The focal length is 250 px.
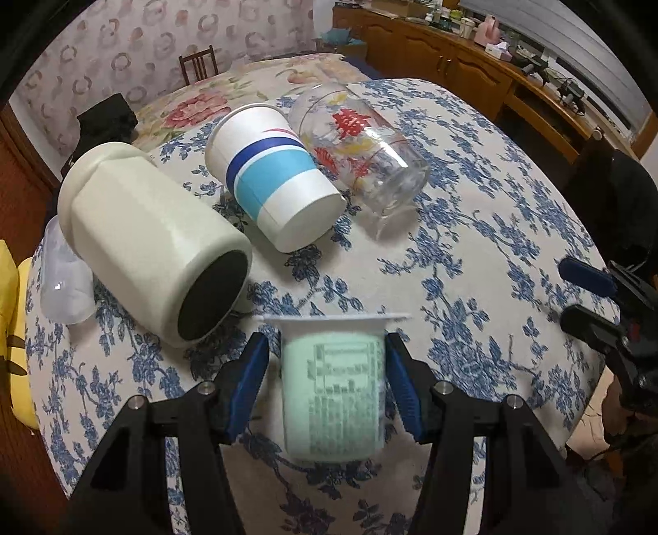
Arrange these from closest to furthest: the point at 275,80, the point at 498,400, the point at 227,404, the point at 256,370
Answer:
the point at 227,404 < the point at 256,370 < the point at 498,400 < the point at 275,80

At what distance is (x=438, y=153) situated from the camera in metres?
0.215

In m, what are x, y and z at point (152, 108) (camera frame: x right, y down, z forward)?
(-0.801, -0.756, 0.762)

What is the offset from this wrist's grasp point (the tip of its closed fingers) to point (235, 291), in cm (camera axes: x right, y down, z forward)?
(-5.2, -2.5, 0.5)

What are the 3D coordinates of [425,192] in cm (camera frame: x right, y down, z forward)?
(8.1, -6.7, 19.0)

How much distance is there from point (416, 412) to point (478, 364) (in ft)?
0.325

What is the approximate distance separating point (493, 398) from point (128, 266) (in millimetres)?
219

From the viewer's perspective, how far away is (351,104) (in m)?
0.147

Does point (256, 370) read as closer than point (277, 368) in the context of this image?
Yes

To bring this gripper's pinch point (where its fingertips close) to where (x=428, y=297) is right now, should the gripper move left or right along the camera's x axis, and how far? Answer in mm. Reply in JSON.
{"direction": "right", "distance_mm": 66}

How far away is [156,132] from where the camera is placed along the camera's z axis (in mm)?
665

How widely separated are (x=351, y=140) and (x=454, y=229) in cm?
10.3

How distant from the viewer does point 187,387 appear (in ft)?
0.415

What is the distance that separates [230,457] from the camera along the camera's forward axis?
11.1cm

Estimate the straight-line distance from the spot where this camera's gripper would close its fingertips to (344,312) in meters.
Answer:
0.024

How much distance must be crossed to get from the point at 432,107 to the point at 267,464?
399mm

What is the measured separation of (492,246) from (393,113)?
0.186m

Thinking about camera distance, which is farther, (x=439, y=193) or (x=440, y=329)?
(x=439, y=193)

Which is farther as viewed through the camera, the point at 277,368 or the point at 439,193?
the point at 439,193

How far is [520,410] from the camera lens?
5.5cm

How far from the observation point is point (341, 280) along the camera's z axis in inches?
6.21

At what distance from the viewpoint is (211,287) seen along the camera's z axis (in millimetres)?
109

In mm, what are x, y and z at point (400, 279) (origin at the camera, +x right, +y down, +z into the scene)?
(47, 4, 159)

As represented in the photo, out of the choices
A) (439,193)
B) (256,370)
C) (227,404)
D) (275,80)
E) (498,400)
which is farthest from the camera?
(275,80)

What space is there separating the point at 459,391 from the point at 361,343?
0.042 m

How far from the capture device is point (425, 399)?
7.0 cm

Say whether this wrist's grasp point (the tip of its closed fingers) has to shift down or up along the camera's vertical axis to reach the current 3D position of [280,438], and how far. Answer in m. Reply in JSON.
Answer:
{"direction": "down", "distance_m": 0.057}
